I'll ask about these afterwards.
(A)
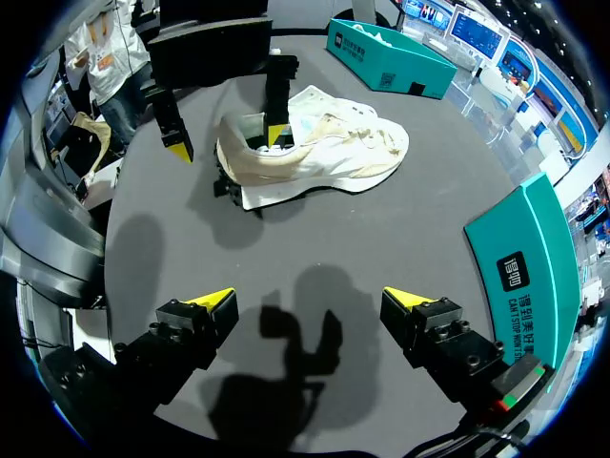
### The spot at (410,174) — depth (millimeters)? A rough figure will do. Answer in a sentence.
The camera is 314 millimetres from the spot at (410,174).

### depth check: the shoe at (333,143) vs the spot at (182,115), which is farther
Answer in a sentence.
The spot at (182,115) is more distant.

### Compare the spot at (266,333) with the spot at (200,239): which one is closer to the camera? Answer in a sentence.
The spot at (266,333) is closer to the camera.

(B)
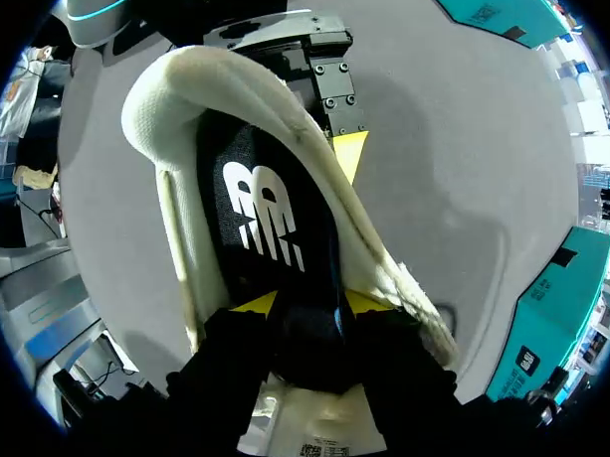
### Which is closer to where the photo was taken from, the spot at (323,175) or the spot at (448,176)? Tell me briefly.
Going with the spot at (323,175).

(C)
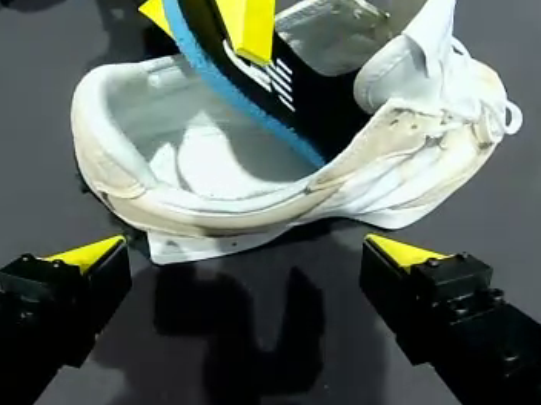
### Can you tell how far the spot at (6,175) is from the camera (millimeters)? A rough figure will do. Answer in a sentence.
Its depth is about 189 millimetres.

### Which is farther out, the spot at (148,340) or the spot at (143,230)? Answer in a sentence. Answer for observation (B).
That would be the spot at (148,340).

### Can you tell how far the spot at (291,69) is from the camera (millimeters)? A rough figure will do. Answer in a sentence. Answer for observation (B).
It's about 135 millimetres away.

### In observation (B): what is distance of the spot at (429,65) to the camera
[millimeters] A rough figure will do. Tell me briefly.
Looks like 130 millimetres.

